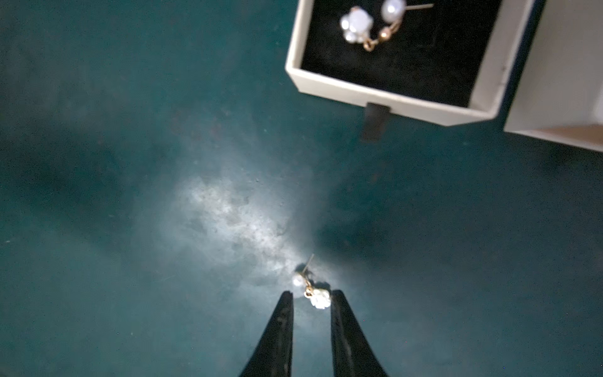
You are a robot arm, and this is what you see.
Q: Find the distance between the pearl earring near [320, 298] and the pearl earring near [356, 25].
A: 13.2 centimetres
